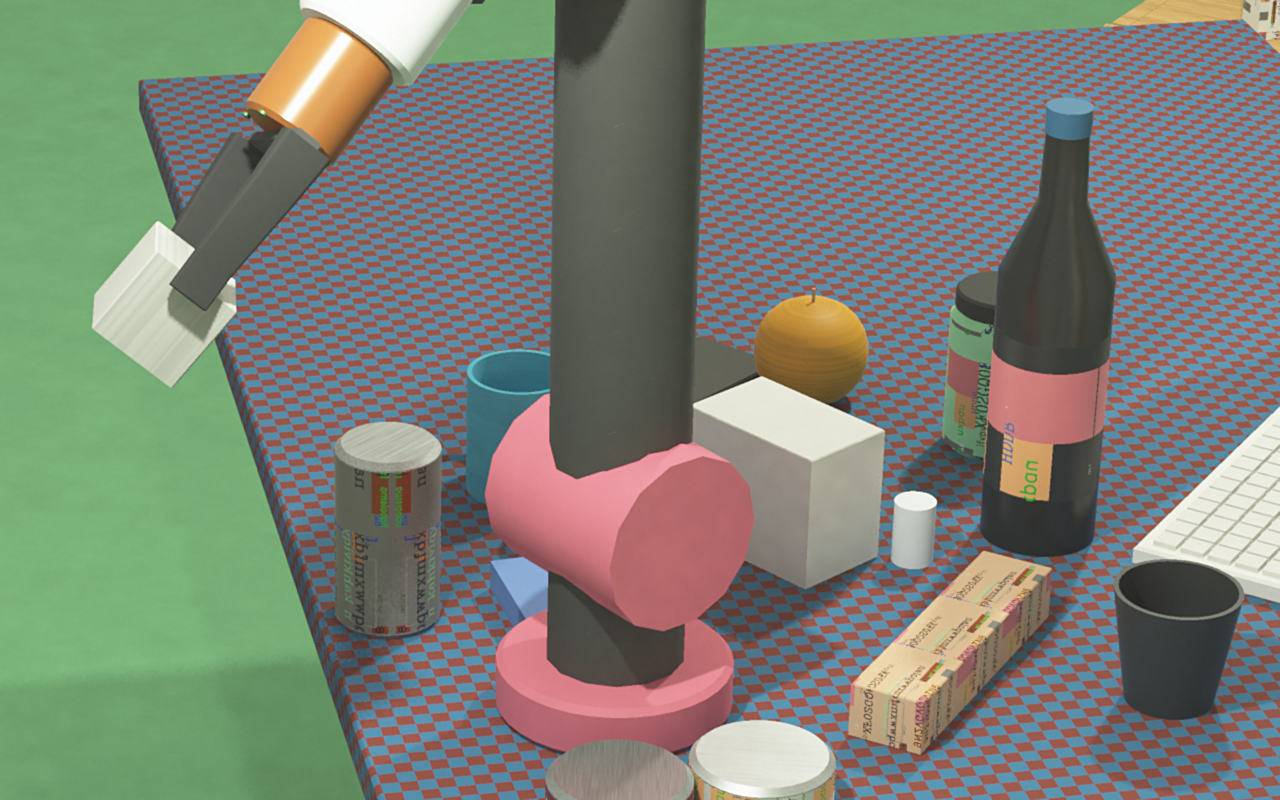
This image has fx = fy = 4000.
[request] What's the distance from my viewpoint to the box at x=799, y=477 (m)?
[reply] approx. 2.5 metres
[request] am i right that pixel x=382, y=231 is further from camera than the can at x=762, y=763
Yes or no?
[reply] yes
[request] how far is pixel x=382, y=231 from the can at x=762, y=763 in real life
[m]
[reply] approx. 0.9 metres
